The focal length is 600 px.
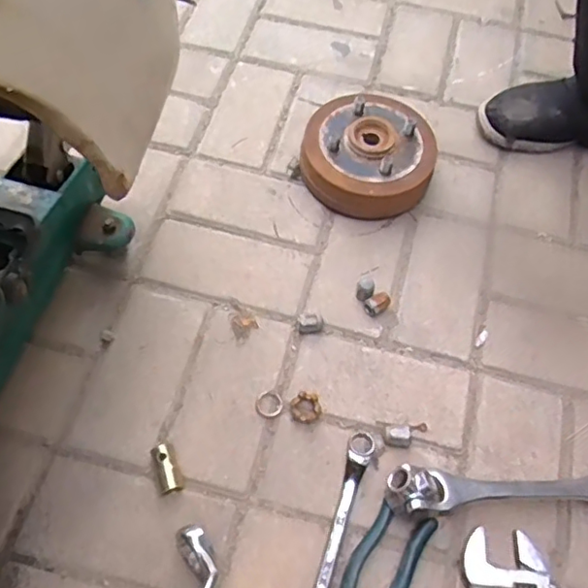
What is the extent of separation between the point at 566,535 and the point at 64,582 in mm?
469

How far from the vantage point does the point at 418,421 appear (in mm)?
624

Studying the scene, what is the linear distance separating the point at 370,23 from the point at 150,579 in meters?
0.80

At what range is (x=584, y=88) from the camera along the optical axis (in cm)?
71.8

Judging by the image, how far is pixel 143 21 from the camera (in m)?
0.34

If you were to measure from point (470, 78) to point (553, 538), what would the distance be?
606mm

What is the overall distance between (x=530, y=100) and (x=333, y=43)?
294mm

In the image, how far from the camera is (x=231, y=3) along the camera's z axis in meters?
0.92

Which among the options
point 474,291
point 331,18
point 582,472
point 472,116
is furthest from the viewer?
point 331,18

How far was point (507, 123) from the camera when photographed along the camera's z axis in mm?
761

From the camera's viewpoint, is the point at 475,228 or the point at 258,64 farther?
the point at 258,64

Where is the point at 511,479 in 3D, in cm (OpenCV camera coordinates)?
(21.7, 18.5, 60.0)

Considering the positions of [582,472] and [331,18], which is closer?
[582,472]

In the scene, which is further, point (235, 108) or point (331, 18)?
point (331, 18)

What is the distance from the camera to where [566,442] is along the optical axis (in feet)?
2.03

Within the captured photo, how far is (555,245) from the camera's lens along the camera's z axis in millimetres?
728

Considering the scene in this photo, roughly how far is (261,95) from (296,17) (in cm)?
16.8

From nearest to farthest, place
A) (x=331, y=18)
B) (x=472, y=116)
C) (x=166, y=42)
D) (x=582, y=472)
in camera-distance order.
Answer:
(x=166, y=42) < (x=582, y=472) < (x=472, y=116) < (x=331, y=18)

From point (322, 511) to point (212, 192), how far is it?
0.40 metres

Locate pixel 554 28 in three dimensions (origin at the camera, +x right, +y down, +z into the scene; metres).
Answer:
(0.378, -0.385, 0.872)

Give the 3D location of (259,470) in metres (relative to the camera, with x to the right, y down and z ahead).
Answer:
(-0.034, 0.174, 0.595)

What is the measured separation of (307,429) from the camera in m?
0.61

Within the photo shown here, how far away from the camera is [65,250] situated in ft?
2.08
